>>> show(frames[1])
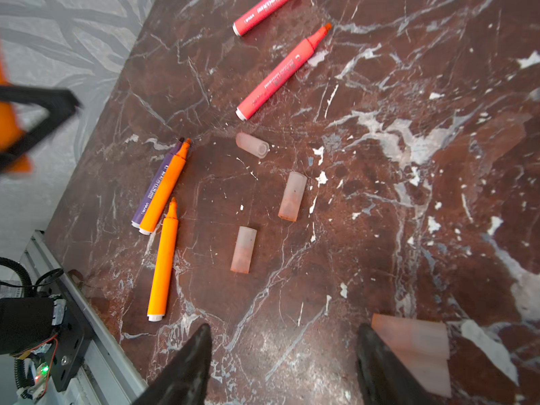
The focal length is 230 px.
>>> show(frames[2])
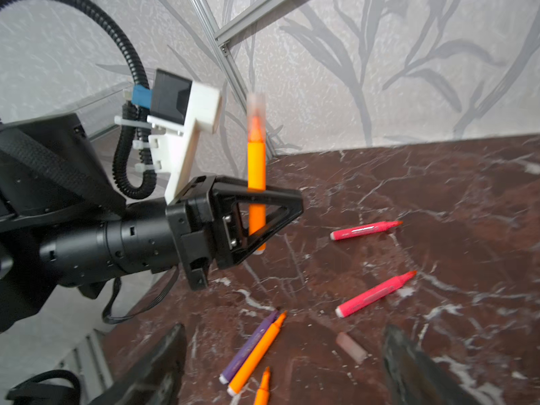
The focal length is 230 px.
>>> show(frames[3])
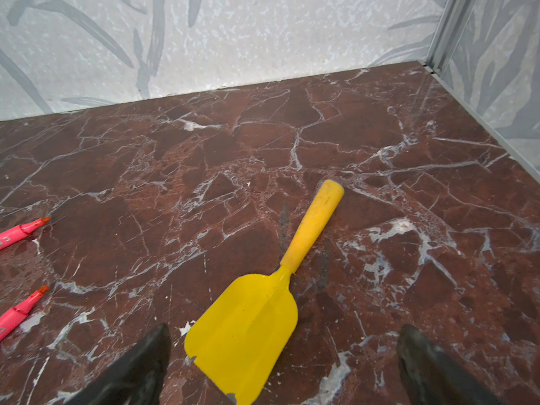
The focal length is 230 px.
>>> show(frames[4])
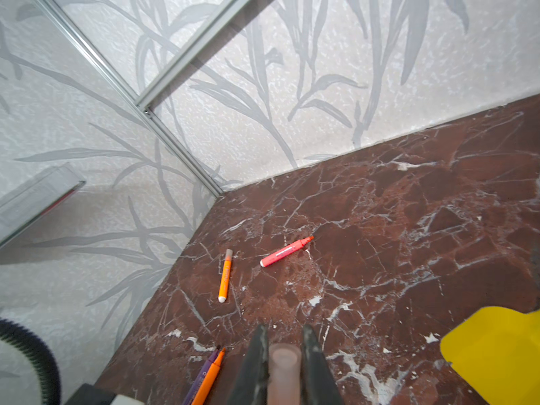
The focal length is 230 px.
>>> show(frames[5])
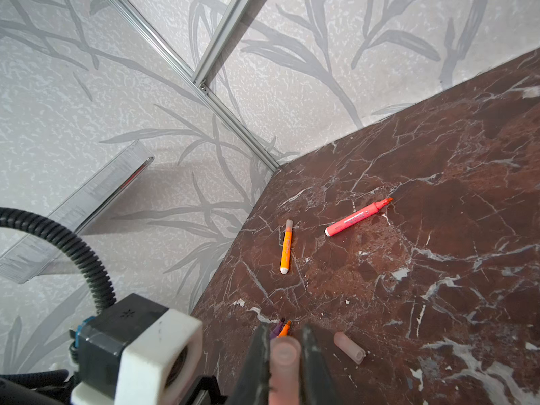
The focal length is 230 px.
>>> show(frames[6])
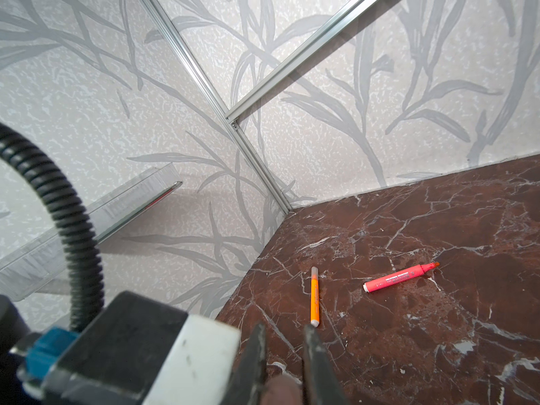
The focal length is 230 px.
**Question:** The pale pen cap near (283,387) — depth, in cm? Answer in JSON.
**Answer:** {"estimate_cm": 6.7}

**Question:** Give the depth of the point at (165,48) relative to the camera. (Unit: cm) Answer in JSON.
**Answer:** {"estimate_cm": 73.1}

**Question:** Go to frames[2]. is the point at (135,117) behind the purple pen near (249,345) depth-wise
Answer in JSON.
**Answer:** {"estimate": false}

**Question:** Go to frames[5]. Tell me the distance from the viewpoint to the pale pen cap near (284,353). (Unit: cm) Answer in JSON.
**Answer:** {"estimate_cm": 8.0}

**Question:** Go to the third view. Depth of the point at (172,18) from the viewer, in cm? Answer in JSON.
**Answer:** {"estimate_cm": 39.9}

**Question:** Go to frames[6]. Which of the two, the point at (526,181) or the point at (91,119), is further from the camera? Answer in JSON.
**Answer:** {"estimate": "point at (91,119)"}

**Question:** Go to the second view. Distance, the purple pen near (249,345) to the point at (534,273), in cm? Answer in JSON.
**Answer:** {"estimate_cm": 37.2}

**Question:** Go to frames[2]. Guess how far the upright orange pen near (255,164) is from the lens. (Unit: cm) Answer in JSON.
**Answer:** {"estimate_cm": 19.4}

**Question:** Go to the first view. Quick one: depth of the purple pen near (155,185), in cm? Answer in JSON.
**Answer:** {"estimate_cm": 29.7}

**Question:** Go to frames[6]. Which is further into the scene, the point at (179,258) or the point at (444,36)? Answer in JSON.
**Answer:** {"estimate": "point at (179,258)"}

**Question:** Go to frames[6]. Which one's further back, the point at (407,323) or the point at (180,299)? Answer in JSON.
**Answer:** {"estimate": "point at (180,299)"}

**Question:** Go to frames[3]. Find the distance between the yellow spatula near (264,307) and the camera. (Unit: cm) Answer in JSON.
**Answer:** {"estimate_cm": 20.6}

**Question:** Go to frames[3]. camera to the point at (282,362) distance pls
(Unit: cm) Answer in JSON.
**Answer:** {"estimate_cm": 18.6}

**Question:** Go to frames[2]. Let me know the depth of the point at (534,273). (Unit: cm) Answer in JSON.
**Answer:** {"estimate_cm": 25.2}

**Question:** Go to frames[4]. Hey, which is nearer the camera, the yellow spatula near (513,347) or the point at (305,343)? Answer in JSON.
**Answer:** {"estimate": "point at (305,343)"}

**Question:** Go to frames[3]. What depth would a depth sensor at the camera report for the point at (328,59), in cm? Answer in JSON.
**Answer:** {"estimate_cm": 46.1}

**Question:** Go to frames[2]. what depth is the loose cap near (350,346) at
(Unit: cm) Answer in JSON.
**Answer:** {"estimate_cm": 27.8}

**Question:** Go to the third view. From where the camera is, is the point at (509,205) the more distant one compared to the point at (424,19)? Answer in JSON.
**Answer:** {"estimate": false}

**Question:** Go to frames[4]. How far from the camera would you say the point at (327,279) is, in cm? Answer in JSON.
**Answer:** {"estimate_cm": 36.8}

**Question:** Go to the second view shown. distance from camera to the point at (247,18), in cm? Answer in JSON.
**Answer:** {"estimate_cm": 60.7}

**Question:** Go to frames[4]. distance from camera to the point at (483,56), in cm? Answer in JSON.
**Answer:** {"estimate_cm": 38.9}

